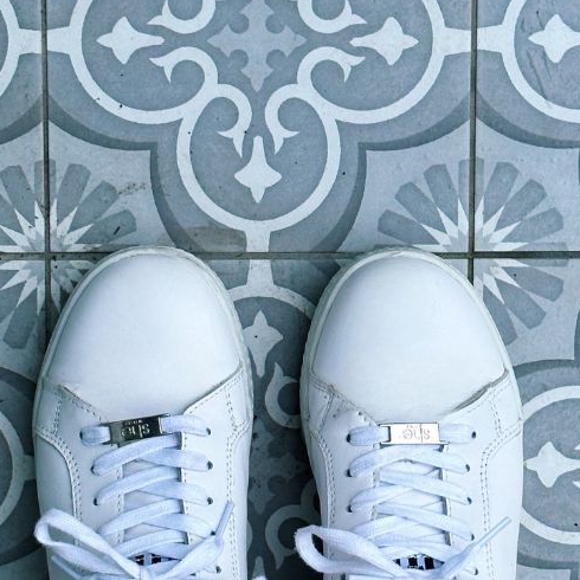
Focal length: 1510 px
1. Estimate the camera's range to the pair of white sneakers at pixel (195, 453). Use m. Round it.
0.68 m
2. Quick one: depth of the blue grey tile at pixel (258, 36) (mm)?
679 mm
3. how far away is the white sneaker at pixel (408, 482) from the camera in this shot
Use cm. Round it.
68 cm
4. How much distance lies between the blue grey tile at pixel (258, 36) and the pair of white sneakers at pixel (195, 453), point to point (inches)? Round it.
7 in
